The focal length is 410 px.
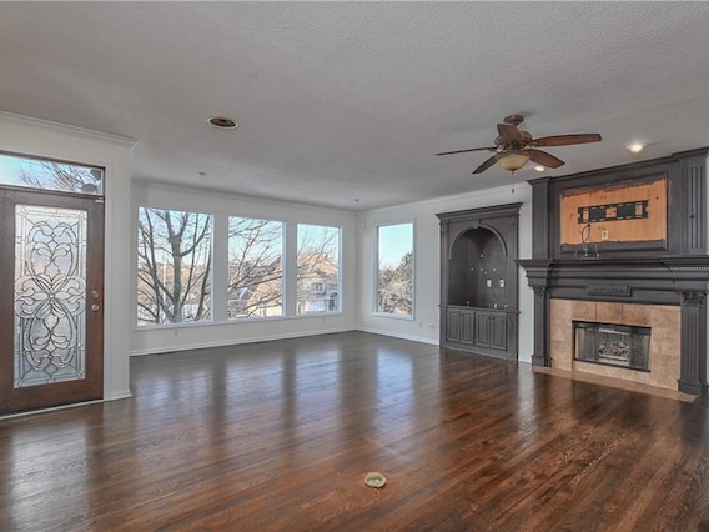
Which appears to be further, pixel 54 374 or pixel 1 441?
pixel 54 374

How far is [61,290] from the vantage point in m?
4.12

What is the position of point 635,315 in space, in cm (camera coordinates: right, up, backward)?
(355, -62, -503)

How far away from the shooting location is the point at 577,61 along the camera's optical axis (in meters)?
2.61

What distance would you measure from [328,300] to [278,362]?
3.12m

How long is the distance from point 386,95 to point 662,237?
393cm

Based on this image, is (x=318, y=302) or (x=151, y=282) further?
(x=318, y=302)

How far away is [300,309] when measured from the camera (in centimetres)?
860

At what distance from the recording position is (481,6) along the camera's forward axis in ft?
6.91

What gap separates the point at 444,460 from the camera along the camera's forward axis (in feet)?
9.63

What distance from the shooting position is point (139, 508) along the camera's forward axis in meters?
2.38

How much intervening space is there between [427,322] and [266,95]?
5.58 metres

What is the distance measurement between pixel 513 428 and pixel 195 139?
13.7ft

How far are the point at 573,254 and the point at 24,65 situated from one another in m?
6.07

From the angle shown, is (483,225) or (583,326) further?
(483,225)

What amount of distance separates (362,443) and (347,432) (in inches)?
10.0

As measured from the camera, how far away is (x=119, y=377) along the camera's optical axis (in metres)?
4.41

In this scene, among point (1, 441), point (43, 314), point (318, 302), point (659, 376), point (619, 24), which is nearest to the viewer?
point (619, 24)

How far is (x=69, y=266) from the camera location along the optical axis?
13.6 feet

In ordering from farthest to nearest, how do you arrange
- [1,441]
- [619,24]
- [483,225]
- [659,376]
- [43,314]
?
1. [483,225]
2. [659,376]
3. [43,314]
4. [1,441]
5. [619,24]

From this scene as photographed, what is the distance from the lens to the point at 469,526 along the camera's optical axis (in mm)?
2183

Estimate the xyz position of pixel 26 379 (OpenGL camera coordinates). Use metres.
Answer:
(-3.04, -1.05, -3.97)

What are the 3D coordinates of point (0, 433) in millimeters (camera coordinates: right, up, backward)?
(-2856, -1360, -3461)
